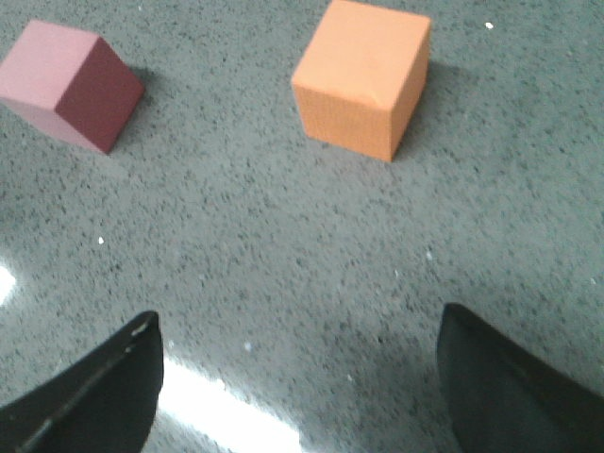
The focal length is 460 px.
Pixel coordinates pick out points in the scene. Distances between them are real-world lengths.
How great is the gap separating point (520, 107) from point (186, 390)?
26.4 cm

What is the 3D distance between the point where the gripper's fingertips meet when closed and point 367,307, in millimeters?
155

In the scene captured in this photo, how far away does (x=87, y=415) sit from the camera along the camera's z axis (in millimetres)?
76

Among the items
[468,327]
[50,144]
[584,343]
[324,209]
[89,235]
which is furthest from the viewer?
[50,144]

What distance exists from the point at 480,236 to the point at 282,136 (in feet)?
0.46

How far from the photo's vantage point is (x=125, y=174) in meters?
0.33

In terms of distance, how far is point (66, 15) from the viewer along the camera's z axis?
1.281 ft

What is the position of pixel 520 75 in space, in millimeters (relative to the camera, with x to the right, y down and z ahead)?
(142, -90, 300)

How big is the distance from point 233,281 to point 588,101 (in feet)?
0.80

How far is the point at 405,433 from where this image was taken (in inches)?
9.44

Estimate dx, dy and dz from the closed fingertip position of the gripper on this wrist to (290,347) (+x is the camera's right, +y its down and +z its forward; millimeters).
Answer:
(-8, 43, 148)

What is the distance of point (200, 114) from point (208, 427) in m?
0.20

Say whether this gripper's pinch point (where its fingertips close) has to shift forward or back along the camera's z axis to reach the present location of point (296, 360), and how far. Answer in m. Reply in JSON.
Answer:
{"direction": "forward", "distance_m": 0.145}

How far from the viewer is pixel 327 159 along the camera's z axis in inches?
11.95

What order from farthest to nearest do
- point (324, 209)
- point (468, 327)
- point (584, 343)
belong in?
point (324, 209) > point (584, 343) > point (468, 327)

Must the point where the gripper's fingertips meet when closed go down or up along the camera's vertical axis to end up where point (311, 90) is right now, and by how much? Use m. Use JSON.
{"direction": "up", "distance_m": 0.101}

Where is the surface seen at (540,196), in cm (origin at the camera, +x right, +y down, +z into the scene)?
(13.9, -1.1, 27.0)

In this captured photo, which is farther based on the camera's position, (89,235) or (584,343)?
(89,235)

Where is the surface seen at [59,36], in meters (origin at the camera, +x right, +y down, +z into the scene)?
(-0.153, -0.115, 0.300)

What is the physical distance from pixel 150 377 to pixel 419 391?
181 millimetres

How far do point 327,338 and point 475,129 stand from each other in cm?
15.8

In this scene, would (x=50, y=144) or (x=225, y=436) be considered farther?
(x=50, y=144)

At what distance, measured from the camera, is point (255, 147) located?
316mm

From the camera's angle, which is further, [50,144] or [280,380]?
[50,144]

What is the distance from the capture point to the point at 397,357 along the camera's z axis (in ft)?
0.83

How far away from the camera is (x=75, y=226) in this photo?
319 millimetres

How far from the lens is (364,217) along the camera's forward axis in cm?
28.5
